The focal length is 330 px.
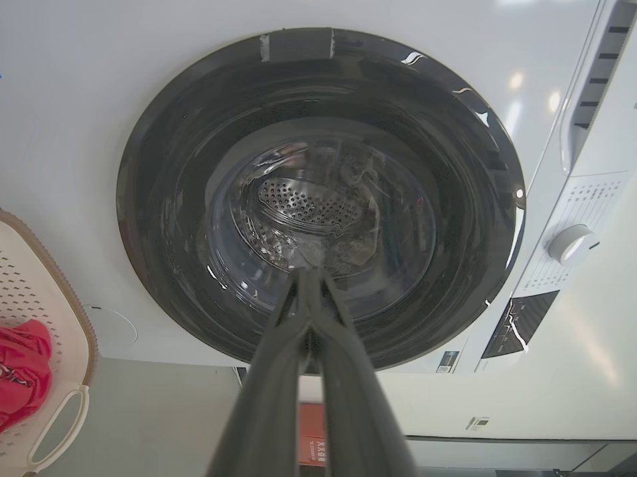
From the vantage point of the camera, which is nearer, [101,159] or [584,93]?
[584,93]

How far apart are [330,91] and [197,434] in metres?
1.177

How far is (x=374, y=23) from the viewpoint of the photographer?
0.269m

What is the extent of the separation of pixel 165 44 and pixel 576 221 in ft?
1.621

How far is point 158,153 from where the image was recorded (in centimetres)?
33.0

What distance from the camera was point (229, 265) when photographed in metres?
0.458

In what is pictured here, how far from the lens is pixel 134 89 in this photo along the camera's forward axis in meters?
0.314

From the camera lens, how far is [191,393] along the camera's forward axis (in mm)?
1023

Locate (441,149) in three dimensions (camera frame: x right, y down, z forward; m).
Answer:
(0.125, -0.091, 0.325)

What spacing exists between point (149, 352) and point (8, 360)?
248mm

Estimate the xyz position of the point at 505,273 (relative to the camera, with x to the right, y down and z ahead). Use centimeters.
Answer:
(22.2, 4.2, 38.6)

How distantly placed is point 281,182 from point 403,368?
390mm

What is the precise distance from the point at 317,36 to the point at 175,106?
0.485 ft

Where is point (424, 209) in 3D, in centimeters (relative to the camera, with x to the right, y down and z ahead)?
(12.7, -3.5, 38.8)

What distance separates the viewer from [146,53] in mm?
295

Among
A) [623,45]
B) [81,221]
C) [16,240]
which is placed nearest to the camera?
[623,45]

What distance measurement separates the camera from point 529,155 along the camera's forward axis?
33.4cm

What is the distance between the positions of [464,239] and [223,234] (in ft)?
1.003

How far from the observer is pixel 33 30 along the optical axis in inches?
11.23

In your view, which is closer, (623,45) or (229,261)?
(623,45)

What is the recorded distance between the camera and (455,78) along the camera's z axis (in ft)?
0.904

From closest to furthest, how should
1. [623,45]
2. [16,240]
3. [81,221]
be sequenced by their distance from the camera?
[623,45] → [16,240] → [81,221]

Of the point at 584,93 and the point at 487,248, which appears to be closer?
the point at 584,93
